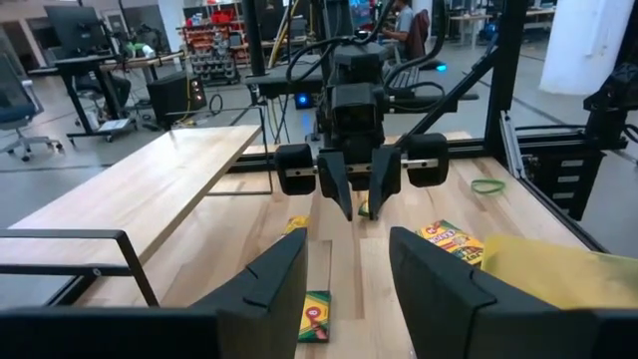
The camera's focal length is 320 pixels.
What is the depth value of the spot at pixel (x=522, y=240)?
About 0.385 m
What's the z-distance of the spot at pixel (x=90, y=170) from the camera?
About 3.153 m
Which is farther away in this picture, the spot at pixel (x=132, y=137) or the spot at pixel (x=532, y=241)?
The spot at pixel (x=132, y=137)
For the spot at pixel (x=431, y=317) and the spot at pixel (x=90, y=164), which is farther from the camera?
The spot at pixel (x=90, y=164)
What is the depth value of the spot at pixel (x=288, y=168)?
About 0.372 m
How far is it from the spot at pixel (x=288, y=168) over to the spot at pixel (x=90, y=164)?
About 3.709 m
